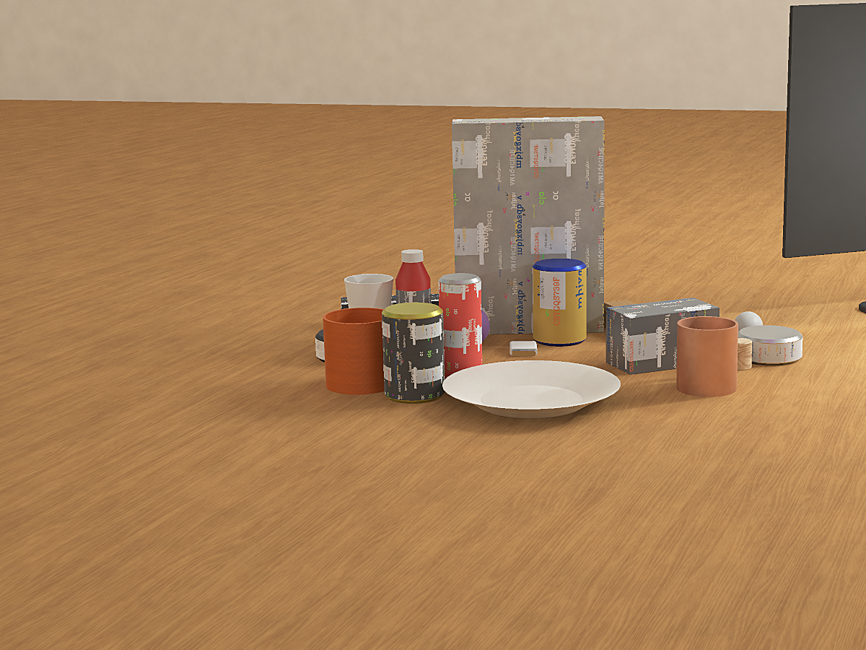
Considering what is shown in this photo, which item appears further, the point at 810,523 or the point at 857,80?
the point at 857,80

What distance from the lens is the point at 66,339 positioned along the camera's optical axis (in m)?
2.163

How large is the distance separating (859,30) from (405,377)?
803mm

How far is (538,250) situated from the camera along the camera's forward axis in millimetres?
2100

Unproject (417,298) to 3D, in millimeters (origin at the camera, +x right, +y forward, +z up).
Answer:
(-21, 2072, 36)

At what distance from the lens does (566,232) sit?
6.865 feet

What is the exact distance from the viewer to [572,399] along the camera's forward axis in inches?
70.65

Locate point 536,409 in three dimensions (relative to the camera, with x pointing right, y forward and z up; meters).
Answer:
(0.117, 1.694, -0.096)

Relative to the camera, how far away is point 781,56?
16.503ft

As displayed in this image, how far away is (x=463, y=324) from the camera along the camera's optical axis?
1.857 m

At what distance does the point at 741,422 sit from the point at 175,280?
3.863 feet

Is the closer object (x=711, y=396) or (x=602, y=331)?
(x=711, y=396)

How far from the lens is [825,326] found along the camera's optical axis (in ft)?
6.979

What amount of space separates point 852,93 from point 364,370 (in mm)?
784

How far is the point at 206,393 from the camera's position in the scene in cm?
187.0

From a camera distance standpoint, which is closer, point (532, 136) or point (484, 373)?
point (484, 373)

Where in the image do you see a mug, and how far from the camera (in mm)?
(706, 356), 1792 mm

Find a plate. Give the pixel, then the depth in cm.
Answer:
(531, 387), 184.7 cm

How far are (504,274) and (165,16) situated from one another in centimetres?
414.2
